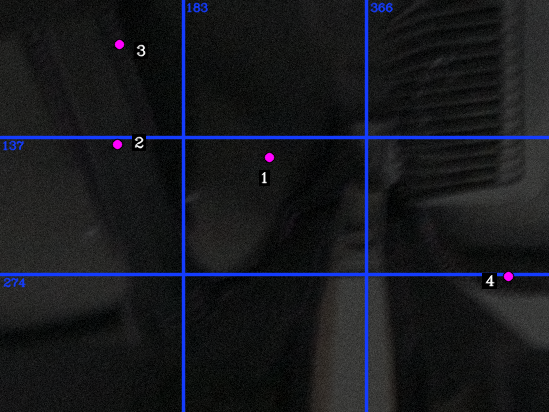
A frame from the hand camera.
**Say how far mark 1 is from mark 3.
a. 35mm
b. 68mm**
a

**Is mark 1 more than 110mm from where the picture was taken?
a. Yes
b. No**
a

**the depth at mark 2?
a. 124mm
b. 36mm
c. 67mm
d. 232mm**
a

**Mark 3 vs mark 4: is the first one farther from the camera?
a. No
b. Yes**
a

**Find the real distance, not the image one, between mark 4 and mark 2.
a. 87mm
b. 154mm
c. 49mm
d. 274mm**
a

